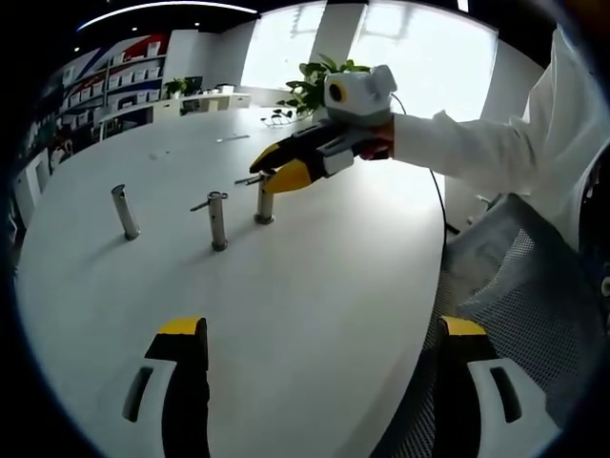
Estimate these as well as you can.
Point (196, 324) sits 8.5 cm from the camera.
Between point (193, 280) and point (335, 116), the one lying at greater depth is point (335, 116).
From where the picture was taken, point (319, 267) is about 21.4 cm away.
